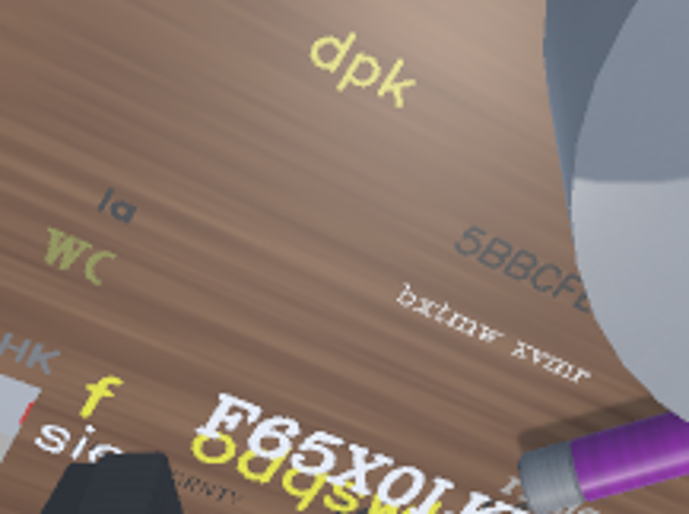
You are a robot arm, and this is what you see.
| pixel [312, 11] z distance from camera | 17.5 centimeters |
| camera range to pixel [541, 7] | 17.1 centimeters |
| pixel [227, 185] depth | 19.7 centimeters |
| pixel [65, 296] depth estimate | 21.4 centimeters |
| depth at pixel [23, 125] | 19.3 centimeters |
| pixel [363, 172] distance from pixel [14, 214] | 6.3 centimeters |
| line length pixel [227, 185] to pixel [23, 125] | 3.5 centimeters |
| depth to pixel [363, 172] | 19.3 centimeters |
